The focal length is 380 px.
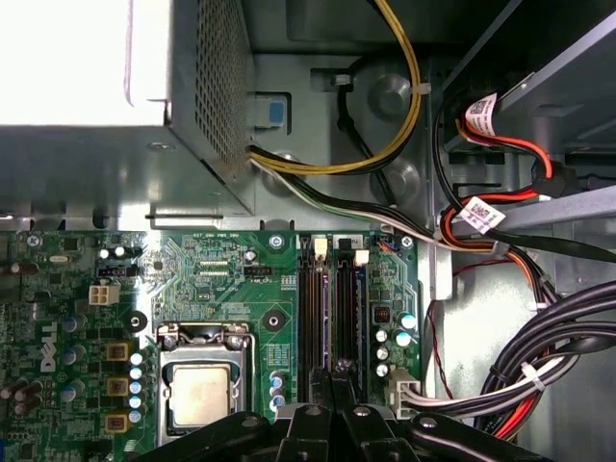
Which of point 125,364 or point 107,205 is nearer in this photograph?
point 107,205

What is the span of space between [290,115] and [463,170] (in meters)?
0.108

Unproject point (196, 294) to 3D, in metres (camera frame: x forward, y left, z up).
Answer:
(0.209, 0.061, -0.032)

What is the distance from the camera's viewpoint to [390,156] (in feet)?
0.606

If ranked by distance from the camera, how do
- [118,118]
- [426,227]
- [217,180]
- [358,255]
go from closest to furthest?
[118,118], [217,180], [358,255], [426,227]

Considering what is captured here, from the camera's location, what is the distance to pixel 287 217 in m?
0.222

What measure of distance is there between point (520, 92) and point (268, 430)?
0.490 ft

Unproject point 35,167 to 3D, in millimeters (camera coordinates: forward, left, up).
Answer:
(103, 75, 18)

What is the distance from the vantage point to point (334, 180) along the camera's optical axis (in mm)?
223

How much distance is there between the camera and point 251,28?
20.4 cm

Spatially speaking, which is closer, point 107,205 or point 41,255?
point 107,205

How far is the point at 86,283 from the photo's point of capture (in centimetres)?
20.7

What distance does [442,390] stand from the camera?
22.0 centimetres

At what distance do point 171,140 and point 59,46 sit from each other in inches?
1.01

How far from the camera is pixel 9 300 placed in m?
0.205

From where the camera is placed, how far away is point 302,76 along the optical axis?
230 millimetres

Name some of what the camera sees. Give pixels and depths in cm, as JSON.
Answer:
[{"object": "processor socket", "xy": [203, 390], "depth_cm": 19.9}]

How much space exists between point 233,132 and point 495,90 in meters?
0.109
